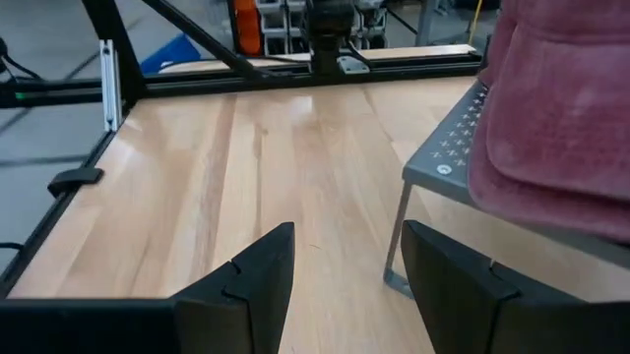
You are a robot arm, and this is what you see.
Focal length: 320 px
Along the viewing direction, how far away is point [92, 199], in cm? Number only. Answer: 39.0
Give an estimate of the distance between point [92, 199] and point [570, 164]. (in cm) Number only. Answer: 46.6
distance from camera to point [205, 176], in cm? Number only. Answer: 41.9
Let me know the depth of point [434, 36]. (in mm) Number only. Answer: 3101
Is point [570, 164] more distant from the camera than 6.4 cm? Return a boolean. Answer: True
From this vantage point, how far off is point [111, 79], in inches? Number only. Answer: 20.5
